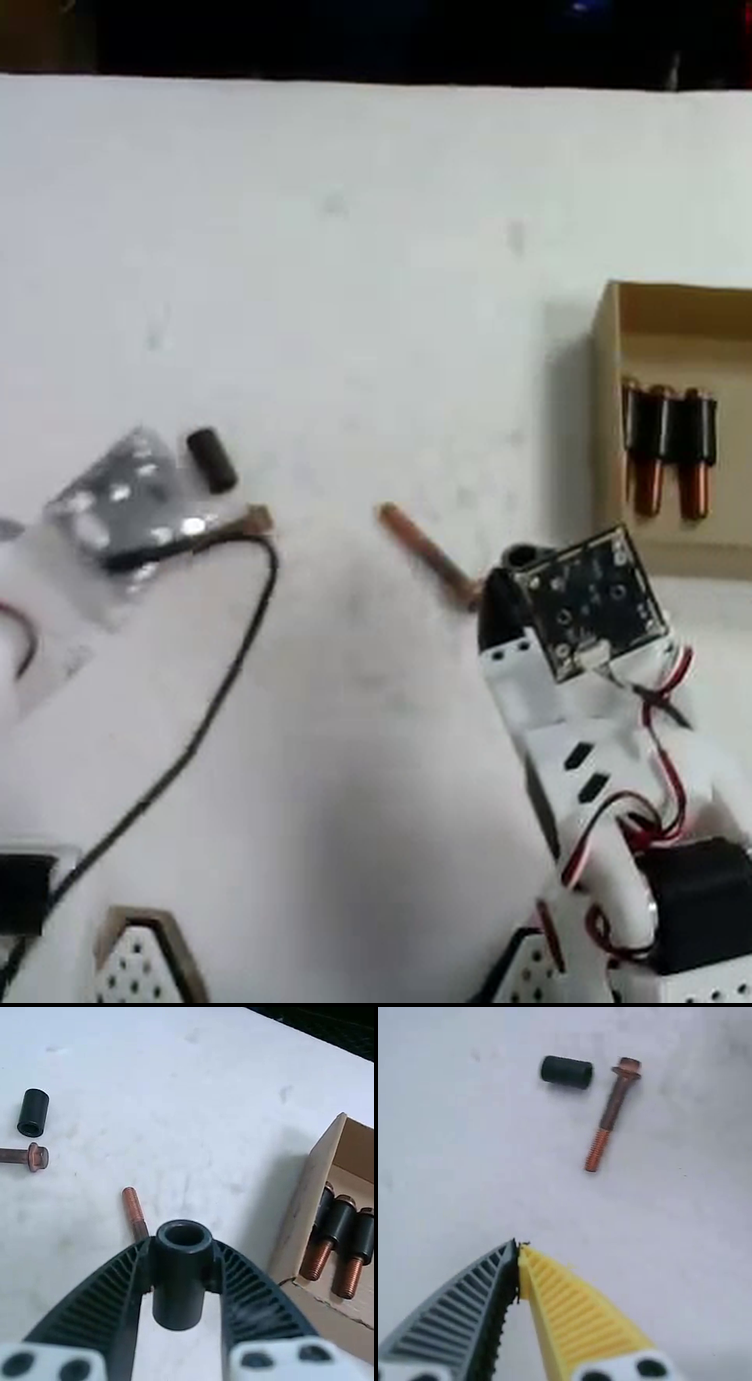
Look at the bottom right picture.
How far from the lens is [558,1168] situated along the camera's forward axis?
0.258 m

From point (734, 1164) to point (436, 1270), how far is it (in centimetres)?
24.3

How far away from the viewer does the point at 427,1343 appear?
0.254 feet

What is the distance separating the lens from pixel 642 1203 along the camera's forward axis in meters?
0.232

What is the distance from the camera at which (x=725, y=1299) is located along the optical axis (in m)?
0.209

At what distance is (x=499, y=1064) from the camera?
28.6 centimetres

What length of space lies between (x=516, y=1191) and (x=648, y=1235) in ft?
0.344

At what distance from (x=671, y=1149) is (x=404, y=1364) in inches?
7.69

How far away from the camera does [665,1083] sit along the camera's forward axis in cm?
23.0

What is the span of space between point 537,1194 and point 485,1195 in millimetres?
48

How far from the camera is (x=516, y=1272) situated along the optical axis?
11.7cm

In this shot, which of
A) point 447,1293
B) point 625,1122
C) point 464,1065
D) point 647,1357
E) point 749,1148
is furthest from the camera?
point 464,1065

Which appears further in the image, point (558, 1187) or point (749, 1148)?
point (558, 1187)

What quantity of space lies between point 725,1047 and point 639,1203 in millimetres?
106

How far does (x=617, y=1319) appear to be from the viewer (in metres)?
0.087

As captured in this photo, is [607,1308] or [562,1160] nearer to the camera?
[607,1308]

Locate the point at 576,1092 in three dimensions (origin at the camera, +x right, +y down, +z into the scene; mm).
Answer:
(8, -73, 255)

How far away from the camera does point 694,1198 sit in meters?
0.219

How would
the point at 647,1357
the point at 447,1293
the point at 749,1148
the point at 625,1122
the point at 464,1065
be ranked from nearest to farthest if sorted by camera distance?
1. the point at 647,1357
2. the point at 447,1293
3. the point at 749,1148
4. the point at 625,1122
5. the point at 464,1065

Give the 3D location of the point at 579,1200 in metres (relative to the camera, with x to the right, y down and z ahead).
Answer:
(0.010, 0.005, 0.250)

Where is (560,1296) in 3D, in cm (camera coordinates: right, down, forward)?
(-0.1, 2.9, 9.8)

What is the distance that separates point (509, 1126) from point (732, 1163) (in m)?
0.160
